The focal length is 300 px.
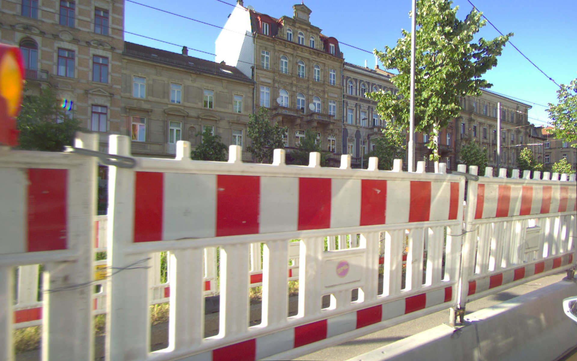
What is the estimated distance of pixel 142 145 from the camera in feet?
84.5

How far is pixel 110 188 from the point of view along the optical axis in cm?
118

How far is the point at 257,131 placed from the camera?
51.6 feet

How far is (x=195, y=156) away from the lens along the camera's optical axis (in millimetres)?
22986

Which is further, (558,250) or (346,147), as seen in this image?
(346,147)

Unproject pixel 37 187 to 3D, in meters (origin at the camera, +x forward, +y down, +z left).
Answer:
(22.32, 0.37, 19.08)

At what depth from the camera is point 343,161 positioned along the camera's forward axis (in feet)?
121

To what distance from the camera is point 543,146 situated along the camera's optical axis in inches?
2989

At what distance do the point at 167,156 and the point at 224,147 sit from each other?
6221 millimetres

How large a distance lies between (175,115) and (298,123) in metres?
13.4

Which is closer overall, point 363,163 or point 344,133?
point 363,163

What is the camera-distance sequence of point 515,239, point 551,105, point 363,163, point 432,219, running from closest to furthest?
point 432,219 < point 515,239 < point 551,105 < point 363,163

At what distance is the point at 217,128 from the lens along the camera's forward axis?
29165mm

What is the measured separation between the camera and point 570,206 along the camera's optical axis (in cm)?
313

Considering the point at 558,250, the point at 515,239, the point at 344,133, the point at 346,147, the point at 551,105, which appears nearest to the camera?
the point at 558,250

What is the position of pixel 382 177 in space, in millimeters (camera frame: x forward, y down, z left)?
(40759, -763, -12594)

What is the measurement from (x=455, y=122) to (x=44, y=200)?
176 ft

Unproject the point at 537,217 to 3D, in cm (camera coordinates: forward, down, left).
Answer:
(272, 31, -227)

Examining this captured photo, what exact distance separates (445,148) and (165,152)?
132 ft

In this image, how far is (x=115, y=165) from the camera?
1.17 meters

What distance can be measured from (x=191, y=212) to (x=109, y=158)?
37.8ft

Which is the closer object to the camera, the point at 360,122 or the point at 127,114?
the point at 127,114

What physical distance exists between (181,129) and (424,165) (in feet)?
117
